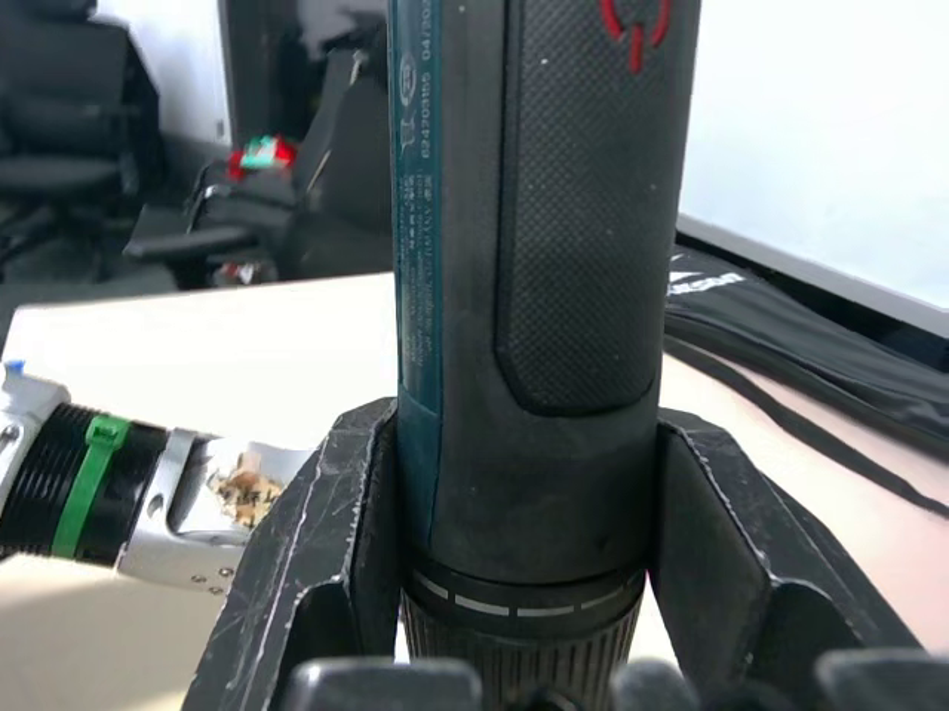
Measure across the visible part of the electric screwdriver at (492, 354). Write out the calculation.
True span ≈ 3.2 cm
Edge pixels: (399, 354), (660, 354)
Apparent span = 660 - 399 = 261 px
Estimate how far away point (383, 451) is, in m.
0.075
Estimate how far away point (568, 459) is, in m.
0.071
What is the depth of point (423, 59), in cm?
6.2
